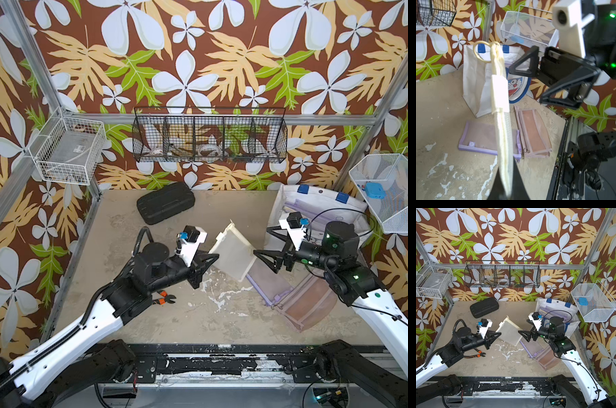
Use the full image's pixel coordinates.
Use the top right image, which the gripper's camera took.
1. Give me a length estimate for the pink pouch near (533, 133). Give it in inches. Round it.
8 inches end to end.
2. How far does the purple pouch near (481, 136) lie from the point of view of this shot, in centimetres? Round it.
Somewhere near 43 centimetres.
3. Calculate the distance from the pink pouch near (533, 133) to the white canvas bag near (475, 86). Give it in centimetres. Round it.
31 centimetres or so.
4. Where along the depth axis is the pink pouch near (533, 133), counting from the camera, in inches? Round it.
About 19 inches from the camera.
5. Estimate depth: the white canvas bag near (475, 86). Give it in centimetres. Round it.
It's 47 centimetres away.
